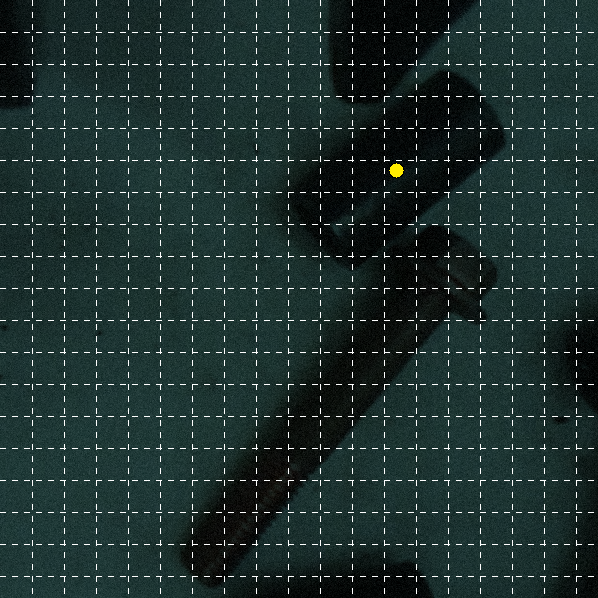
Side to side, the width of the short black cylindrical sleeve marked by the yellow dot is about 0.017 meters.
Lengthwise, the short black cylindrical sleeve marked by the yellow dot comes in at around 0.037 meters.
